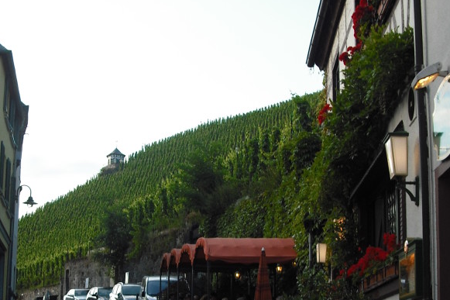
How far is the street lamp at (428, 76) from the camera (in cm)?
757.8
